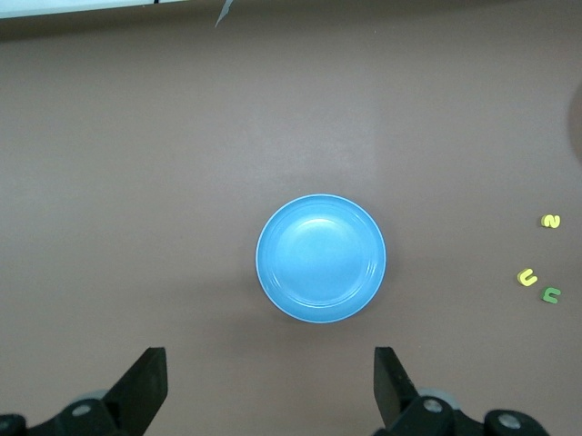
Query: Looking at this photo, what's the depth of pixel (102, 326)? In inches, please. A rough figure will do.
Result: Approximately 22 inches.
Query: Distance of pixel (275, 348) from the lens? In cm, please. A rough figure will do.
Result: About 56 centimeters.
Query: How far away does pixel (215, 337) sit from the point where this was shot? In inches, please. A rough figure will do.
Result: Depth: 22 inches.
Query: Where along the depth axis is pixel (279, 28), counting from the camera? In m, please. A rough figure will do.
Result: Somewhere near 0.54 meters.
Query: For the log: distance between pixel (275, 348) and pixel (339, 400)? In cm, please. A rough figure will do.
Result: 13 centimeters
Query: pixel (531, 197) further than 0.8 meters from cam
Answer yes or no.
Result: no
